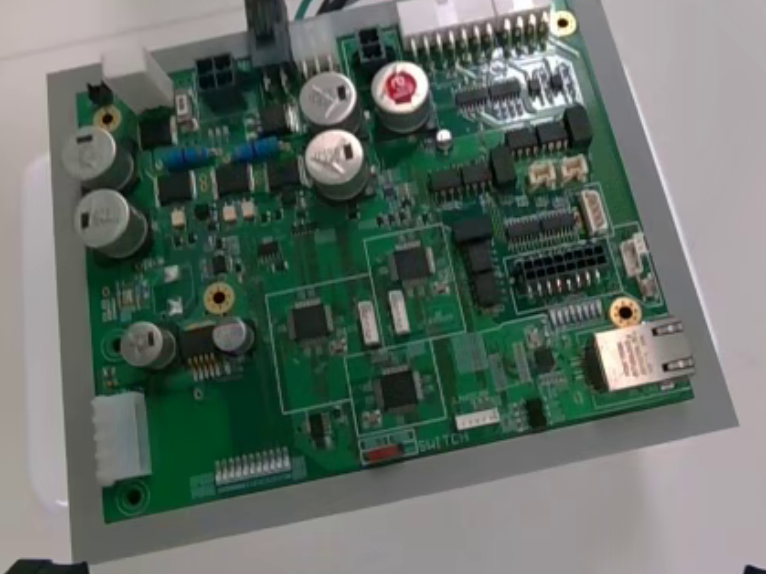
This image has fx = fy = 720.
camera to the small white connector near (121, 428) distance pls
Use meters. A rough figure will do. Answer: 0.20m
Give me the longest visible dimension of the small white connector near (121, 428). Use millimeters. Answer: 24mm
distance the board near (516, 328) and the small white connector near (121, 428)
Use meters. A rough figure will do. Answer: 0.12m
